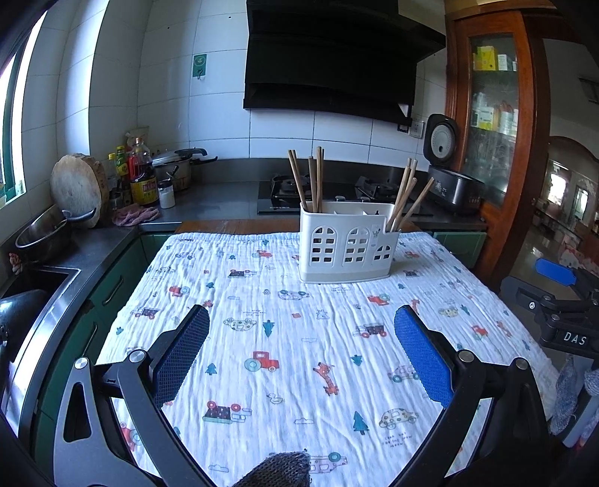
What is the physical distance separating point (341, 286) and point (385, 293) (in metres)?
0.09

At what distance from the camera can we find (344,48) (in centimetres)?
82.6

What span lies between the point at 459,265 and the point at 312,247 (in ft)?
1.41

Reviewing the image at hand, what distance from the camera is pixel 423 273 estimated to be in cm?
48.7

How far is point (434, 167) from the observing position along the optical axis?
1051mm

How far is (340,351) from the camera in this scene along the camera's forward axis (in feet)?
0.99

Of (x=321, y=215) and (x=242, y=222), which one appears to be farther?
(x=242, y=222)

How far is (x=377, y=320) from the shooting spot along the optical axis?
0.35 m

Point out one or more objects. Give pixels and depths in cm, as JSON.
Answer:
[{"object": "white plastic caddy", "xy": [346, 244], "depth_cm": 40.8}, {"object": "crinkled printed cloth", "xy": [285, 337], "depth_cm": 32.0}]

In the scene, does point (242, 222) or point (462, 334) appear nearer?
point (462, 334)

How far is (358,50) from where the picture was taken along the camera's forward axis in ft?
2.73

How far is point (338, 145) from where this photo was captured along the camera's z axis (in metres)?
1.17

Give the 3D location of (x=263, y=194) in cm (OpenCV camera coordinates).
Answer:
(-16.3, -20.2, 95.5)

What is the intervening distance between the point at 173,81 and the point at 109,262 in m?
0.98

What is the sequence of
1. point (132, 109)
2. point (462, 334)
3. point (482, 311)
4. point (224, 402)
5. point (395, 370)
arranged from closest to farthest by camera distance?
point (224, 402), point (395, 370), point (462, 334), point (482, 311), point (132, 109)

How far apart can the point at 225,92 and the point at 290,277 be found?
3.381 feet

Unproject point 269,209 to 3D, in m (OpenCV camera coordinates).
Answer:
(-0.116, -0.116, 0.813)

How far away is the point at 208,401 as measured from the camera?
0.703 feet
